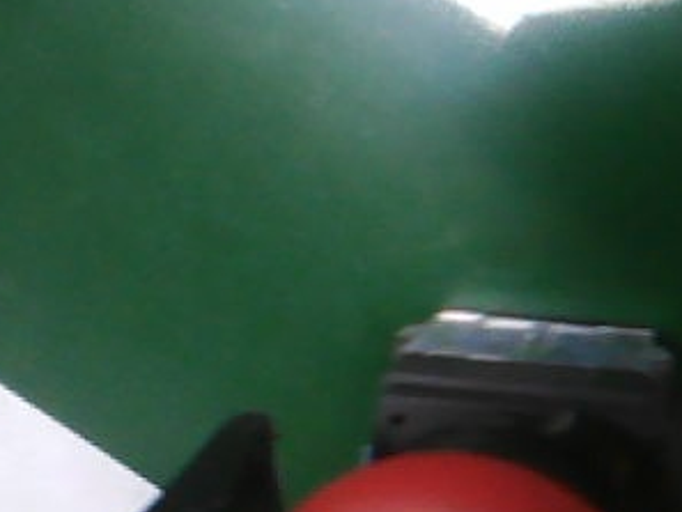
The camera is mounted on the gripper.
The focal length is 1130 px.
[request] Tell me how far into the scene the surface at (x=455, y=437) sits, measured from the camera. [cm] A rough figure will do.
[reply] 12 centimeters
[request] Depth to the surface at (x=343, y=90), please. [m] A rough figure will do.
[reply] 0.16 meters
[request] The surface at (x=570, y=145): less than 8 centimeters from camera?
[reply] No
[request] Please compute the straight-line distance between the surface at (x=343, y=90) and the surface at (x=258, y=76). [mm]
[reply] 13 millimeters
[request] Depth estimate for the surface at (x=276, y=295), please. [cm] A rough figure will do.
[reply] 17 centimeters
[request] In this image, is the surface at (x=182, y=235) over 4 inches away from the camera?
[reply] Yes
